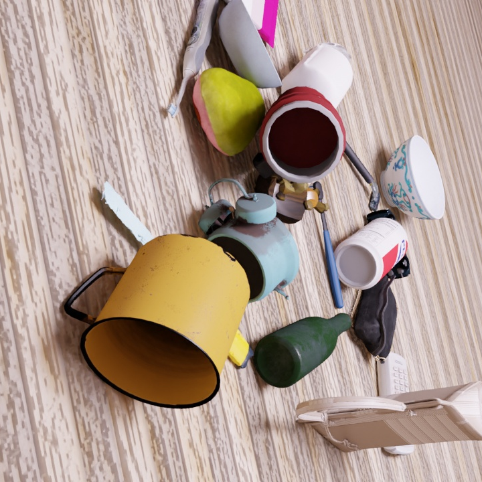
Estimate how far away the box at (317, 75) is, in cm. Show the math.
Edge pixels: (290, 71), (350, 88)
True size across the line of sight ≈ 8.4 cm
Apparent size = √((350 - 290)² + (88 - 71)²) = 62 px
Focal length ≈ 610 px
Distance = focal length × true size / apparent size = 610 × 8.4 / 62 = 82.6 cm
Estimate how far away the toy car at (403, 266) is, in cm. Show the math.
Edge pixels: (373, 210), (407, 275)
True size across the line of sight ≈ 11.3 cm
Apparent size = √((407 - 373)² + (275 - 210)²) = 73 px
Distance = focal length × true size / apparent size = 610 × 11.3 / 73 = 94.4 cm
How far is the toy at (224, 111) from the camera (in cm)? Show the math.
Edge pixels: (229, 71), (229, 156)
True size across the line of sight ≈ 8.9 cm
Apparent size = 156 - 71 = 85 px
Distance = focal length × true size / apparent size = 610 × 8.9 / 85 = 63.9 cm
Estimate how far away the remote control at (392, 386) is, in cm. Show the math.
Edge pixels: (391, 352), (398, 455)
True size across the line of sight ≈ 14.2 cm
Apparent size = √((398 - 391)² + (455 - 352)²) = 103 px
Distance = focal length × true size / apparent size = 610 × 14.2 / 103 = 84.1 cm
